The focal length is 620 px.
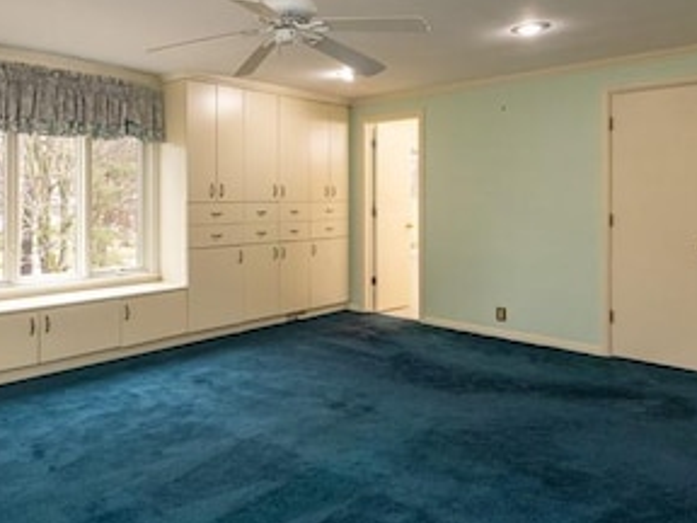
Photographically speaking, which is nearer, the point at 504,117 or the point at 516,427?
the point at 516,427

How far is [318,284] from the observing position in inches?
264

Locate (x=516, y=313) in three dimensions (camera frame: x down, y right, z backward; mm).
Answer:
(430, 1409, -6058)

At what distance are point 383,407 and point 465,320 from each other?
2513 millimetres

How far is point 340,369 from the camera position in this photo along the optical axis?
483cm

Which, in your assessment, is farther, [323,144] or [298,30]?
[323,144]

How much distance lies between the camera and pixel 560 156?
18.6 feet

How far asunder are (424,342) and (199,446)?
9.69 ft

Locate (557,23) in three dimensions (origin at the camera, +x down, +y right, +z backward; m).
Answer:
(-1.52, 1.26, -4.13)

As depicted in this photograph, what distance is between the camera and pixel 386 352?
5.41 meters

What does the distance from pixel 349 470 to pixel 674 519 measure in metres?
1.29

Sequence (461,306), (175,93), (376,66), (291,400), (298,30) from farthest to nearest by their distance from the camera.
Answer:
(461,306) → (175,93) → (291,400) → (376,66) → (298,30)

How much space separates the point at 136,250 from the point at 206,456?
2727mm

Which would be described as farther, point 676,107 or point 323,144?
point 323,144

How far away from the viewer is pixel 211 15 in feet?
11.5

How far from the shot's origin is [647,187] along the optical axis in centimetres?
532

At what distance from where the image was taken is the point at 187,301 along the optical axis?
5.22 m

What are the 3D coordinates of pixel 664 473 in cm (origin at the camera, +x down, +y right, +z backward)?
(96, 140, -338)

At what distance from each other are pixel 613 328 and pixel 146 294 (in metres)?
3.76

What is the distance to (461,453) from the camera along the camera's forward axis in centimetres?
342

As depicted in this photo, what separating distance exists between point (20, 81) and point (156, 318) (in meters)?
2.15

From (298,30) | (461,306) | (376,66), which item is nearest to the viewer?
(298,30)

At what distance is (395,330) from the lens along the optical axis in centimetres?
624
